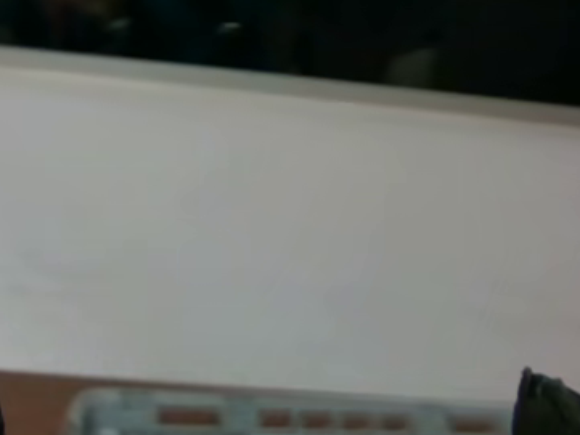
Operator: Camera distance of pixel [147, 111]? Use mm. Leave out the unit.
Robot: 536
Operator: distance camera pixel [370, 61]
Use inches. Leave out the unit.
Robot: 22.8
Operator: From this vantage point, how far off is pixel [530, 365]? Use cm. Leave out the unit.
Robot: 68.6
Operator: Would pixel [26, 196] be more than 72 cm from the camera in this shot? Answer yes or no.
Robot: no
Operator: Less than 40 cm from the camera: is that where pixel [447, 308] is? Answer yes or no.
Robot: no
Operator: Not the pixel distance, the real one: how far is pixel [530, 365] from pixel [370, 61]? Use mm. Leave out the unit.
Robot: 434
